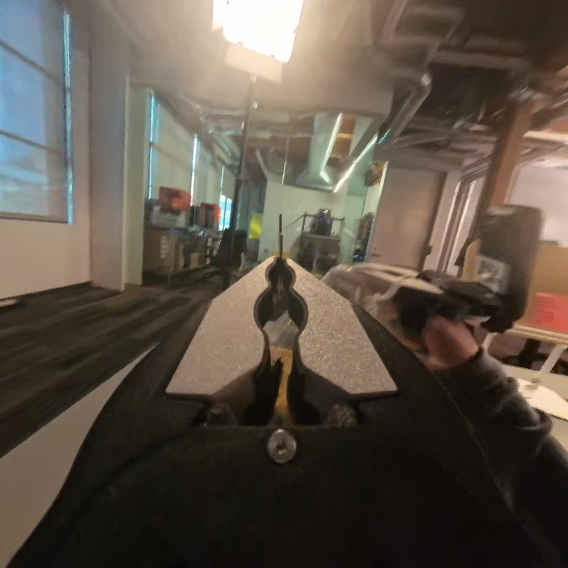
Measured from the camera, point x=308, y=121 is three hundred ninety-six centimetres away.
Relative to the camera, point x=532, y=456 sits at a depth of twenty-one centimetres.
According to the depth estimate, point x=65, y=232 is two hundred fifty-eight centimetres from the camera.
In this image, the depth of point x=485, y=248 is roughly twenty-four centimetres.
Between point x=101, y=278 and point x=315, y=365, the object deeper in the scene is point x=101, y=278.
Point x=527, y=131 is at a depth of two hundred seventy-one centimetres.
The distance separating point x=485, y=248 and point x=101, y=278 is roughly three hundred sixty-nine centimetres.
